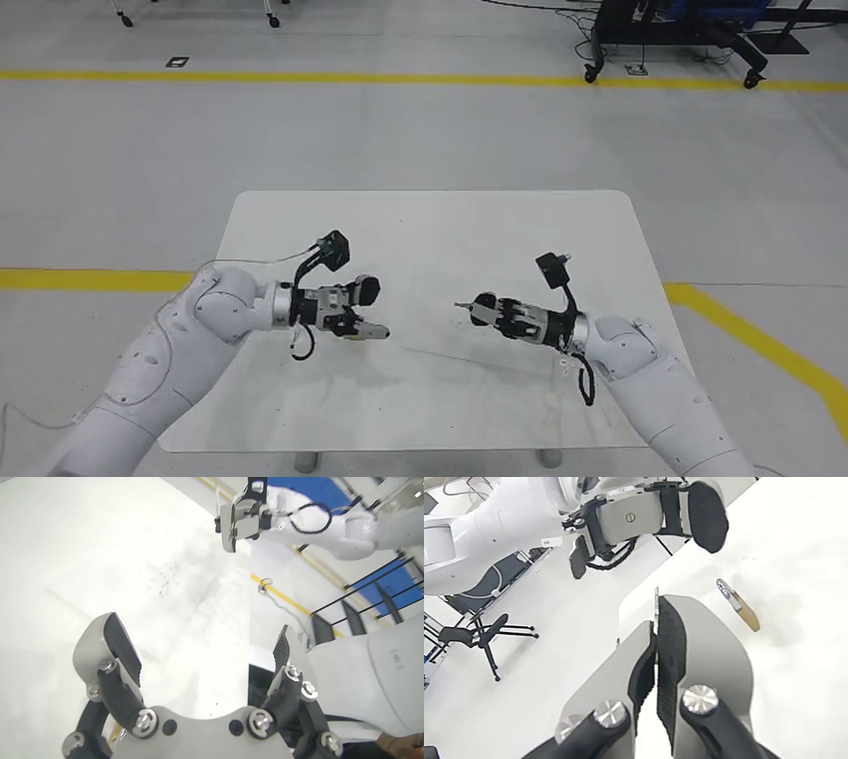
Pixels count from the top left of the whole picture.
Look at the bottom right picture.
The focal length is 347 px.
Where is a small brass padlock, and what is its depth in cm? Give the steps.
Location: (740, 605)
Endpoints: (717, 579), (759, 629)
Apparent span = sqrt((759 - 717)**2 + (629 - 579)**2) = 65 px
Actual span ~ 6.9 cm
Distance from the camera = focal length * actual span / apparent span = 347 * 6.9 / 65 = 36.8 cm
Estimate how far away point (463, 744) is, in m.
3.074
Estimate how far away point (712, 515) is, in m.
0.264
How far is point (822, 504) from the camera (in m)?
0.428
